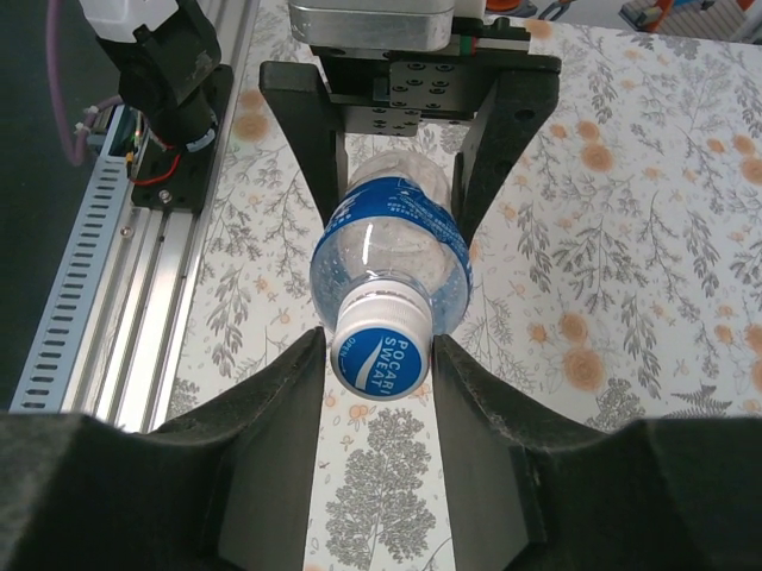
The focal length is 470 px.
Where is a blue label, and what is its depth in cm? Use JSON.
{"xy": [379, 362], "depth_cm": 13.6}
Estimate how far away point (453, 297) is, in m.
0.17
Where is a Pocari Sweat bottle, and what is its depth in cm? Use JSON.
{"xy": [389, 273], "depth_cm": 15.7}
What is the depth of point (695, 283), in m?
0.50
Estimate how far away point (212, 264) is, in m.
0.46
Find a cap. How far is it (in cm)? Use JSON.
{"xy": [385, 326], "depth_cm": 13.2}
